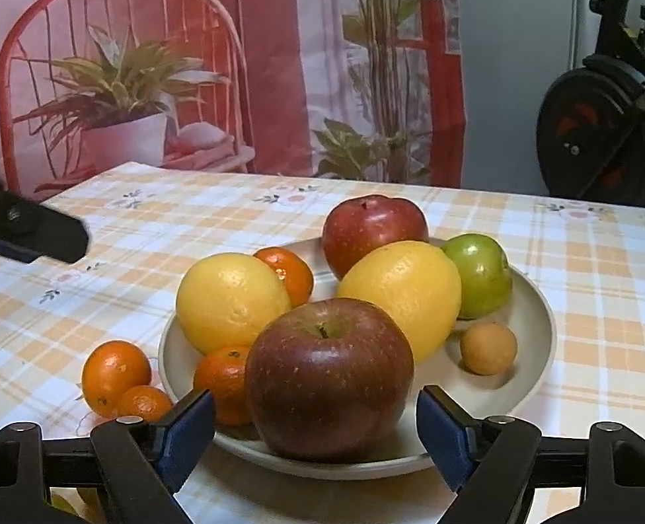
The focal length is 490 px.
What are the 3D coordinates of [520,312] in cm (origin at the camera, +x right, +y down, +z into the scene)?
(10.3, 2.6, 24.2)

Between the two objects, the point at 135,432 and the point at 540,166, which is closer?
the point at 135,432

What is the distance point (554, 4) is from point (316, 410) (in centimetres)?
165.3

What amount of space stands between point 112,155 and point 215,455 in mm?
642

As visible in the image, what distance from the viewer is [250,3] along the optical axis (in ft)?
2.404

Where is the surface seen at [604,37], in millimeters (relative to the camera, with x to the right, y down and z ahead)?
(733, -592, 1034)

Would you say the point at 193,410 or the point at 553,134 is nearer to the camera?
the point at 193,410

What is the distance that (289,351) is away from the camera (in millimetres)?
167

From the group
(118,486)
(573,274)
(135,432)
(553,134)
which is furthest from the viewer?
(553,134)

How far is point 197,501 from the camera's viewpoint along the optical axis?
0.580 feet

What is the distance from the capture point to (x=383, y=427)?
0.535 feet

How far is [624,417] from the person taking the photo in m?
0.186

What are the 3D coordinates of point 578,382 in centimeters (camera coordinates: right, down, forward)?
(12.6, 5.8, 21.3)

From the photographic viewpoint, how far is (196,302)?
0.233 meters

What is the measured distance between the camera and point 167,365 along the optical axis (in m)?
0.219

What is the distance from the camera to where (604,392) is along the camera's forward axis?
20.2 centimetres

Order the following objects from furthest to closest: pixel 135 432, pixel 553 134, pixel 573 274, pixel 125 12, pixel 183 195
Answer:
pixel 553 134 → pixel 125 12 → pixel 183 195 → pixel 573 274 → pixel 135 432

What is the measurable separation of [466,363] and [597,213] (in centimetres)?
26.8

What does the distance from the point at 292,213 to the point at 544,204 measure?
233 mm

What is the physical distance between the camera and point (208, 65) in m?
0.742

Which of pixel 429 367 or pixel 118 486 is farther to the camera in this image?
pixel 429 367

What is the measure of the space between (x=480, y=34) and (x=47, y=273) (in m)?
1.408

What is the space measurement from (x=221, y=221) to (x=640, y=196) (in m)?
1.104
